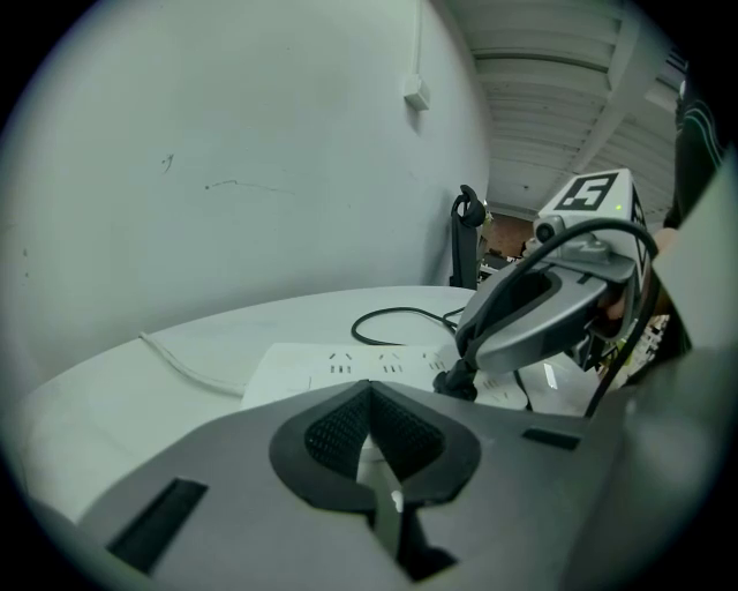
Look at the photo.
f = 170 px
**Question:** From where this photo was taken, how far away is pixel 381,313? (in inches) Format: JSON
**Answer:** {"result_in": 11.3}

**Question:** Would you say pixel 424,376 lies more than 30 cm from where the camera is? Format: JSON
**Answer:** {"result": false}

